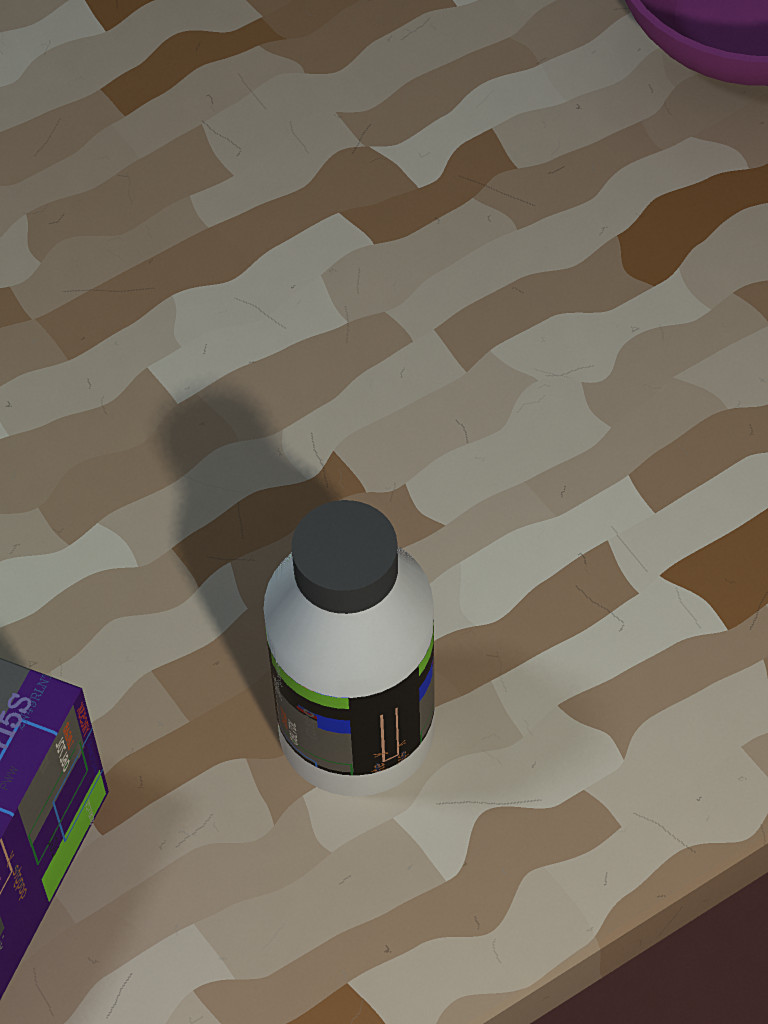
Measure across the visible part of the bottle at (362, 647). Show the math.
Real size ≈ 4.9 cm
Opposite edges: (268, 649), (433, 646)
Size in the image = √((433 - 268)² + (649 - 646)²) = 165 px
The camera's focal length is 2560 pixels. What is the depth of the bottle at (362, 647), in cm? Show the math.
Depth = focal length × real size / size in the image = 2560 × 4.9 / 165 = 76.0 cm
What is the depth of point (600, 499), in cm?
86.2
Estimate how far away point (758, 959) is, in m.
1.717
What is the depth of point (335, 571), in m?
0.720
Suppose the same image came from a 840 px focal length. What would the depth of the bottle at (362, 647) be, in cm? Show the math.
Depth = focal length × real size / size in the image = 840 × 4.9 / 165 = 24.9 cm
